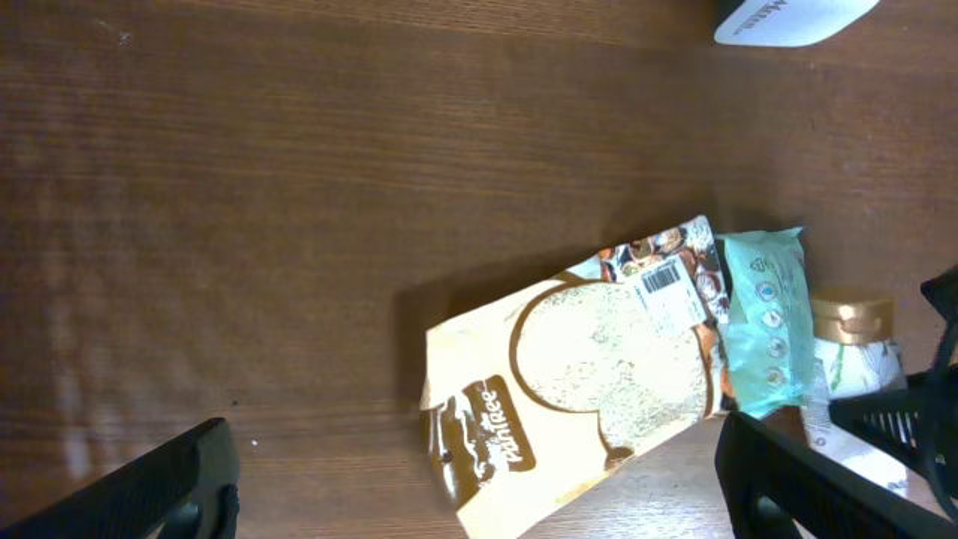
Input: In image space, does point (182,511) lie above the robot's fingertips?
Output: No.
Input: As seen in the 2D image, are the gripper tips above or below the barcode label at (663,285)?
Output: In the 2D image, the gripper tips are below the barcode label at (663,285).
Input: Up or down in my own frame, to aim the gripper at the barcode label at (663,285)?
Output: In the gripper frame, pointing straight at the barcode label at (663,285) requires the gripper to move down.
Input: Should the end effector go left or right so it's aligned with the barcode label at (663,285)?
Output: The barcode label at (663,285) lies to the gripper's right.
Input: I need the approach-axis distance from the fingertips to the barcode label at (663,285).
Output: The approach-axis offset between the TCP and the barcode label at (663,285) is 0.223 m.
